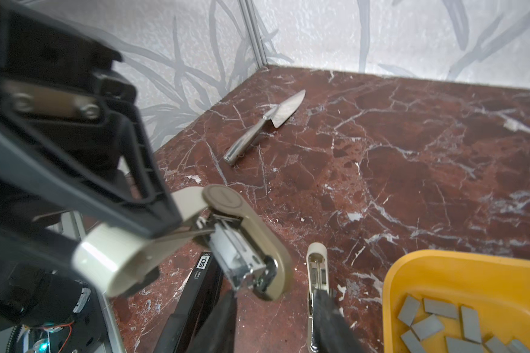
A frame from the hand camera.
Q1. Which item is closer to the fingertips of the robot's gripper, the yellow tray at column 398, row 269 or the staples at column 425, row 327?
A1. yellow tray

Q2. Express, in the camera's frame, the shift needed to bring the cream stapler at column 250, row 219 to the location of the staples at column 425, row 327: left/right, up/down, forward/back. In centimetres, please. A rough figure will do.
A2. 17 right, 12 down, 9 forward

